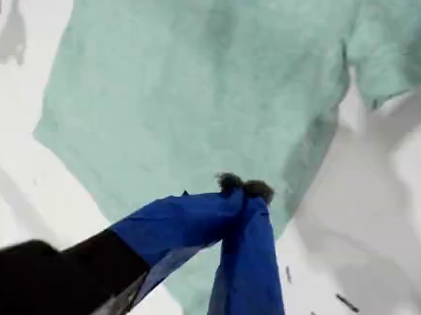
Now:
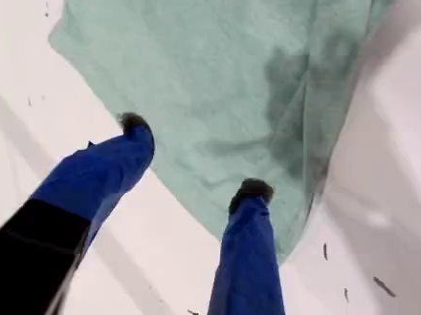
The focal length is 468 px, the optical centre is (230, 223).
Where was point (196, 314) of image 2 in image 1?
out of view
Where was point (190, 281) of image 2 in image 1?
out of view
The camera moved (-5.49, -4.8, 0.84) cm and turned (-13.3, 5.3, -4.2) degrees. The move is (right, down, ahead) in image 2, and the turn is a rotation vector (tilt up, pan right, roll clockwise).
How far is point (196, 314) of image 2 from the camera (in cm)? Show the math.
Match in image 1: out of view, so can't triangulate
Depth ~ 38.2 cm
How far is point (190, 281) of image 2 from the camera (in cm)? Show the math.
Match in image 1: out of view, so can't triangulate
Depth ~ 37.6 cm
